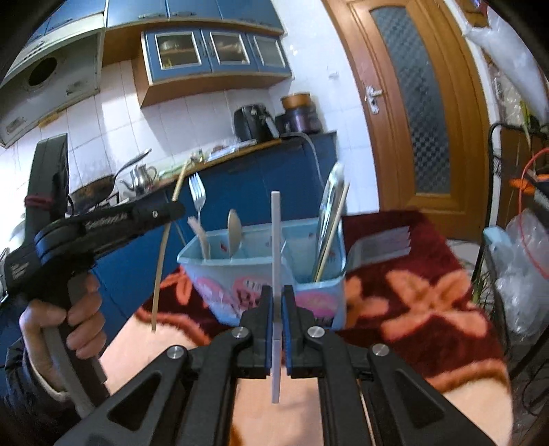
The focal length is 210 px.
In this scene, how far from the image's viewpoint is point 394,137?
1.028 meters

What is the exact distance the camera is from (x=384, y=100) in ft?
3.072

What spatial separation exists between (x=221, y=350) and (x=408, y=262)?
311 mm

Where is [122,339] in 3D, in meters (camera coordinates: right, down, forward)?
(-0.284, 0.188, 0.280)

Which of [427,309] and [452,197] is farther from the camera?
[452,197]

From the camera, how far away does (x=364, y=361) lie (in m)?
0.064

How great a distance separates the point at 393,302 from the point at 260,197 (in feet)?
2.817

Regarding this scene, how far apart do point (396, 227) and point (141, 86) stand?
1.345 m

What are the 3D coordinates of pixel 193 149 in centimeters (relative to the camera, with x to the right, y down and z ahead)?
(-52.8, -57.2, 120.5)

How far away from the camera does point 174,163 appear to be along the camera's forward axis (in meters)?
1.136

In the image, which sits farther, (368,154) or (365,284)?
(368,154)

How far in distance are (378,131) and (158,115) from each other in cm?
137.3

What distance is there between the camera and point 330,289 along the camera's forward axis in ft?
0.620

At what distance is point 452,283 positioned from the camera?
209mm

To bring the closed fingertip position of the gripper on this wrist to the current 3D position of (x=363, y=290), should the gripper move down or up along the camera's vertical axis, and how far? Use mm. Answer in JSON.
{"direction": "down", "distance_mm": 37}

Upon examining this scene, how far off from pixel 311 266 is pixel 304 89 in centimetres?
160.1

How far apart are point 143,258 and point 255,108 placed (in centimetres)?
104.5

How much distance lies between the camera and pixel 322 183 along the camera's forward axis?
135.6 centimetres

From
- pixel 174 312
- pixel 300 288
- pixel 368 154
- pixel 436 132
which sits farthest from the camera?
pixel 368 154

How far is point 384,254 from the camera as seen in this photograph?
13.7cm

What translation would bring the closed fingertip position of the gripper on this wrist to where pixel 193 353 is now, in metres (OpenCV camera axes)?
(-0.033, 0.008, -0.061)

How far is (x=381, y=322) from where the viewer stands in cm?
21.6

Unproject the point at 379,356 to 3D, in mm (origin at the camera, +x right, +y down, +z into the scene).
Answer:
(38, 43, 61)

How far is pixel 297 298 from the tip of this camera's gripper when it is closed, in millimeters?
78

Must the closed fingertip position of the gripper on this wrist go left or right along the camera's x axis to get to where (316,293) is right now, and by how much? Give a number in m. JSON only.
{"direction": "right", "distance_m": 0.038}

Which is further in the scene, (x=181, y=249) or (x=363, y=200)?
(x=363, y=200)

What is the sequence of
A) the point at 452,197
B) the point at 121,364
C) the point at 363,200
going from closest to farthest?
1. the point at 121,364
2. the point at 452,197
3. the point at 363,200
